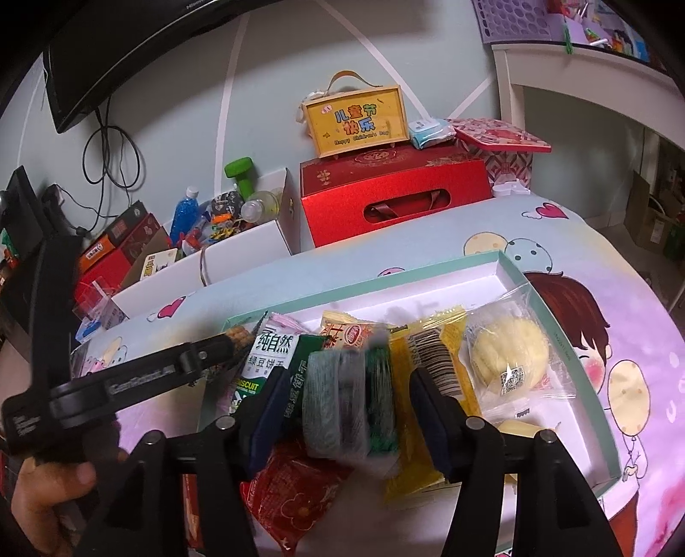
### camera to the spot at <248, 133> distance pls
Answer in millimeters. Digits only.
506

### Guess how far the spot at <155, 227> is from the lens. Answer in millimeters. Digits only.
593

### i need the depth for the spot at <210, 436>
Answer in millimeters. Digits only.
65

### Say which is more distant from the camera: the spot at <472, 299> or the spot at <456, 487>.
spot at <472, 299>

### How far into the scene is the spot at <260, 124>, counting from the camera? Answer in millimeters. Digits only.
497

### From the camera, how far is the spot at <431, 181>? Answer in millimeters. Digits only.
387

